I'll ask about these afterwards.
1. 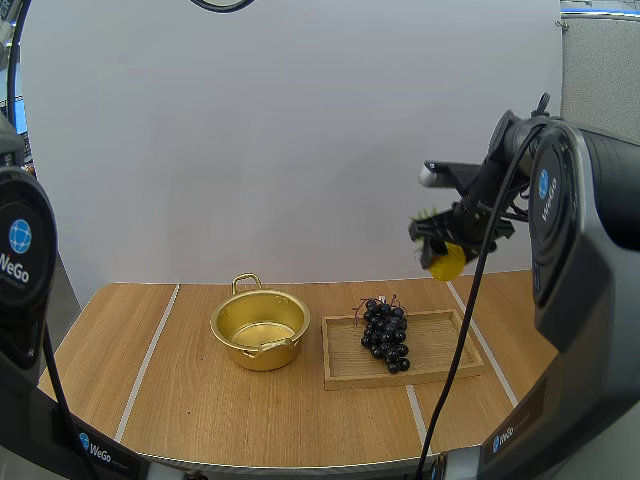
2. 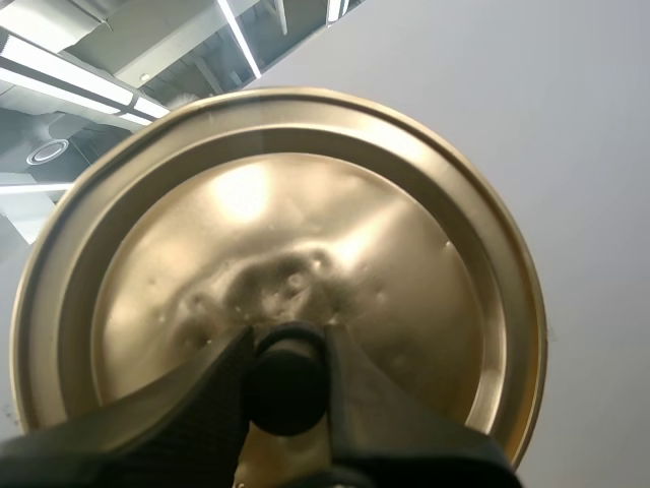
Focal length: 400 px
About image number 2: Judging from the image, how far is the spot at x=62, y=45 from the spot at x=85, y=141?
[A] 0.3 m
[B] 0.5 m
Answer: B
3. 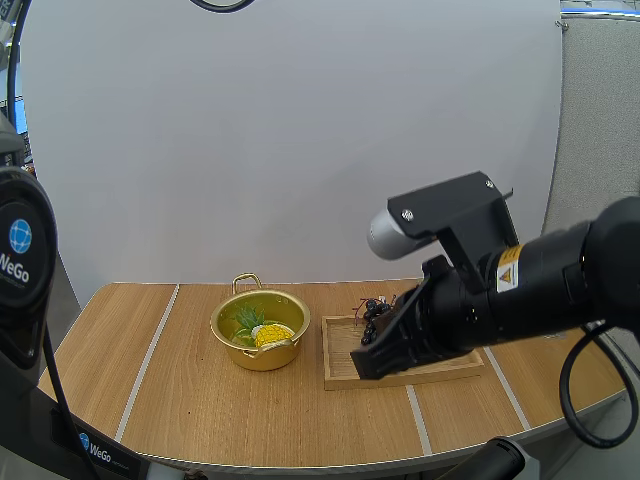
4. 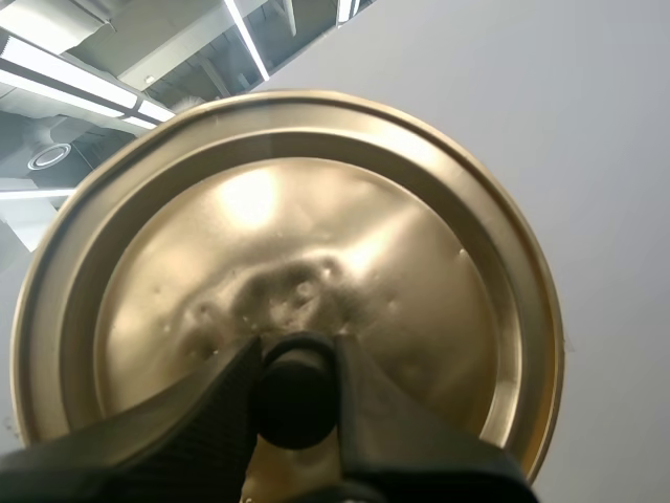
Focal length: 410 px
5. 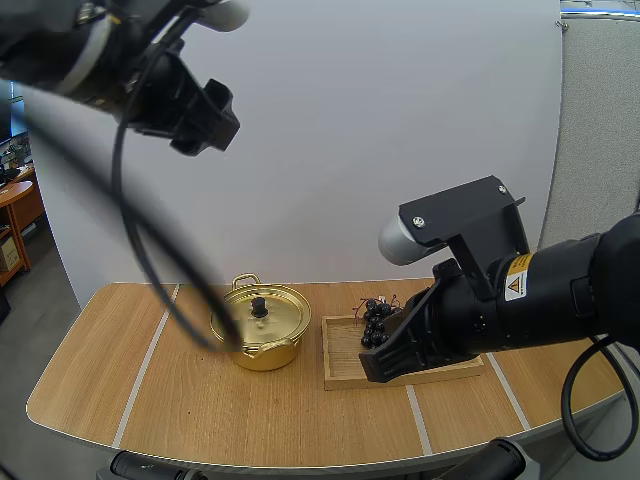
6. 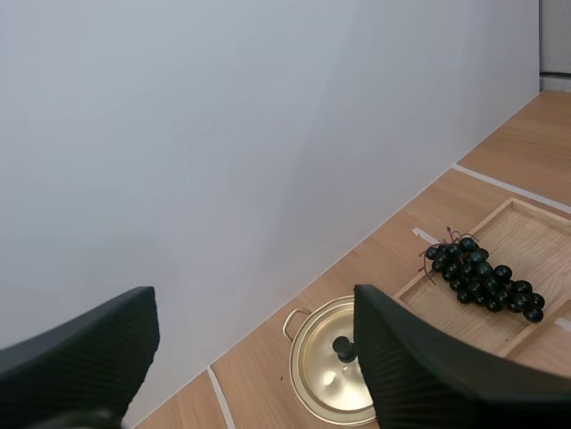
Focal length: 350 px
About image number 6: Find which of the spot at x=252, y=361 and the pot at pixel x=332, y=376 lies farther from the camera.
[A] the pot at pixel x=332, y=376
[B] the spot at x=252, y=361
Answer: B
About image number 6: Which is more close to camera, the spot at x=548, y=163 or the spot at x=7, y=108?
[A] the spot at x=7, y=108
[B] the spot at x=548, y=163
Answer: A
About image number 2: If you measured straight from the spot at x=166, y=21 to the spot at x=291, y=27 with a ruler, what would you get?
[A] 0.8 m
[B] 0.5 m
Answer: A
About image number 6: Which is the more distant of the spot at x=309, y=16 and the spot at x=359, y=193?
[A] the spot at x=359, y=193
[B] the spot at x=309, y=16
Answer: A
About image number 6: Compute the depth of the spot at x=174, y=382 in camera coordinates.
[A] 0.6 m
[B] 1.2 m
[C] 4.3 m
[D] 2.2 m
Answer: A
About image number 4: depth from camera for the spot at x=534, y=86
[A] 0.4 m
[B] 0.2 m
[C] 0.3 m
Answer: A
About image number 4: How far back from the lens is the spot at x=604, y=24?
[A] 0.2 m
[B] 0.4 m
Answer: B
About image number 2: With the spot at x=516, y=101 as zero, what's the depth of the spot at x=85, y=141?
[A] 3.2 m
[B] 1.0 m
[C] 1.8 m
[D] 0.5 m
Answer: C
